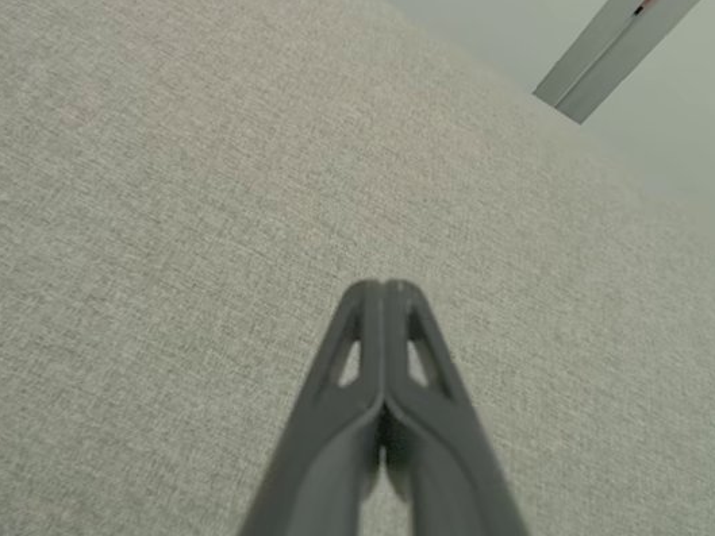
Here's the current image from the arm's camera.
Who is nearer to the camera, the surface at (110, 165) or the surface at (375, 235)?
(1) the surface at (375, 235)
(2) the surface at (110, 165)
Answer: (2)
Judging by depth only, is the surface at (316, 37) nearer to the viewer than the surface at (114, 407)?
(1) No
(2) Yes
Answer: (1)
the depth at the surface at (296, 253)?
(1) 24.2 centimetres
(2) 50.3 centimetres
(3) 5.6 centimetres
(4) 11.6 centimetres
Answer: (1)
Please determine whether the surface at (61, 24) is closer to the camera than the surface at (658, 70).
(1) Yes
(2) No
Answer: (1)
